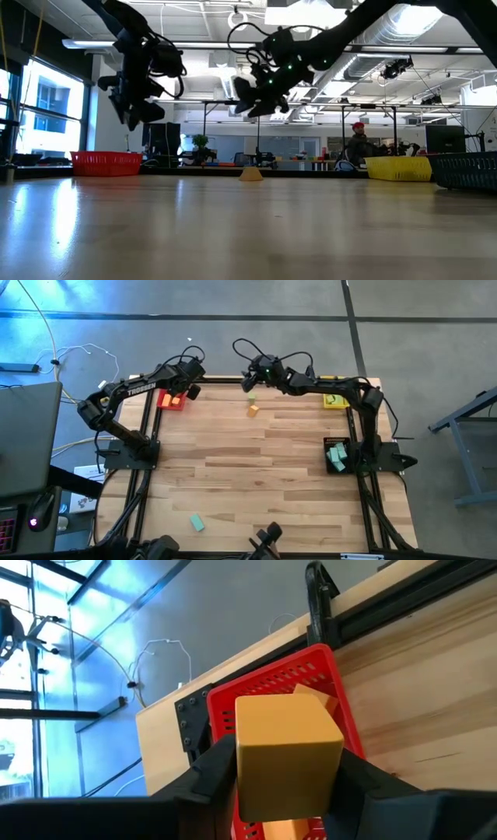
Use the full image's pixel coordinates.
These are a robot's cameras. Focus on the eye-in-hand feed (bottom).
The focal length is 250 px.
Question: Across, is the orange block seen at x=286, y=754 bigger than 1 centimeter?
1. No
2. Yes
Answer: 2

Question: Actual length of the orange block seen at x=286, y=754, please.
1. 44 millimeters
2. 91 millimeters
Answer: 1

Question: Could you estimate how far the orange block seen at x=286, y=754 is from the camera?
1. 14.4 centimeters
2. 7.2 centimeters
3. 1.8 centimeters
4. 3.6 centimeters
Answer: 2

